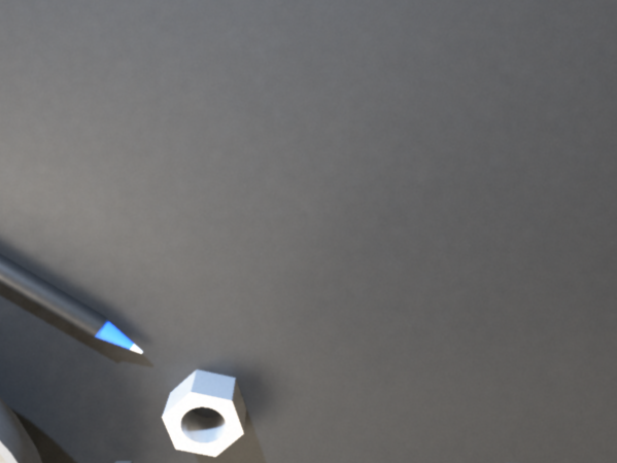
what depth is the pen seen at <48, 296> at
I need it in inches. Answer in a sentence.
From where the picture was taken, the pen seen at <48, 296> is about 6.5 inches away.
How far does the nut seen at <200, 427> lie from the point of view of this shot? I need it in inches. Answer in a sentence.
The nut seen at <200, 427> appears at a camera distance of 7.4 inches.
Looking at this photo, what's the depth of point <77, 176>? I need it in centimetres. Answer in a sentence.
The distance between the lens and point <77, 176> is 16.0 centimetres.
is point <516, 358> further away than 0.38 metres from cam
no
